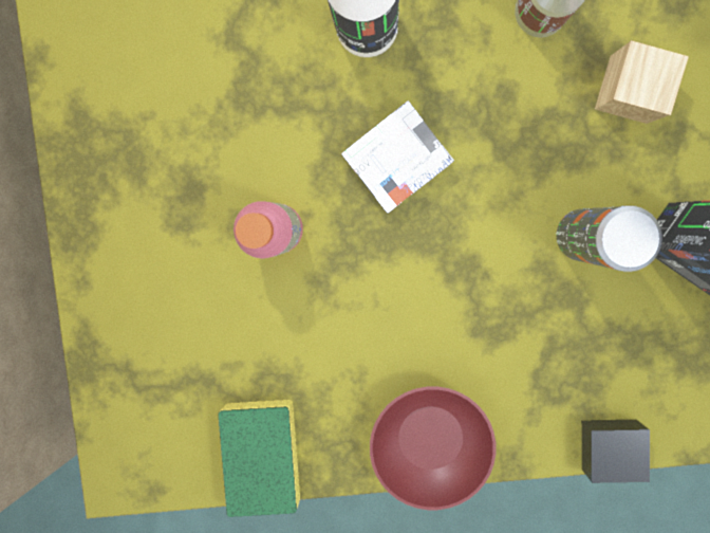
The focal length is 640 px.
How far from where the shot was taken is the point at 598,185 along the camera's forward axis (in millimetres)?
637

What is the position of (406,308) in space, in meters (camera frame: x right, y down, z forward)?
(0.053, 0.043, 0.657)

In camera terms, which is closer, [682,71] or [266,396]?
[682,71]

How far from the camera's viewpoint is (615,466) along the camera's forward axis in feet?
2.043

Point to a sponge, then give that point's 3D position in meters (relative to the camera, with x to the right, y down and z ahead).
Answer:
(259,458), at (-0.096, 0.193, 0.645)

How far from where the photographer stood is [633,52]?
0.574 meters

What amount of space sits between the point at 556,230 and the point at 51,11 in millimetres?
556

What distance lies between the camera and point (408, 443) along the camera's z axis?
0.663 metres

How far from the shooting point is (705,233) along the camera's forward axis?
52.1 cm

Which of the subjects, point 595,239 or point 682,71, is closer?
point 595,239

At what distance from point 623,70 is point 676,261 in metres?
0.185

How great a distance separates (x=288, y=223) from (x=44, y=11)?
0.345 meters

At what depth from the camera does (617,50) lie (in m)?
0.626

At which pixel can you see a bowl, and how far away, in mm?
(432, 447), 662 mm

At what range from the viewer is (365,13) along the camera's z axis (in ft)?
1.657

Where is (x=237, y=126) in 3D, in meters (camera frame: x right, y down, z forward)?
(-0.119, -0.142, 0.653)

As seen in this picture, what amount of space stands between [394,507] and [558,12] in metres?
1.151

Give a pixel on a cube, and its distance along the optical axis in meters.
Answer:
[641,83], 0.575 meters

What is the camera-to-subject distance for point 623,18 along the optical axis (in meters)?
0.624

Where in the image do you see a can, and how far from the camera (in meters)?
(611, 237), 0.509 meters
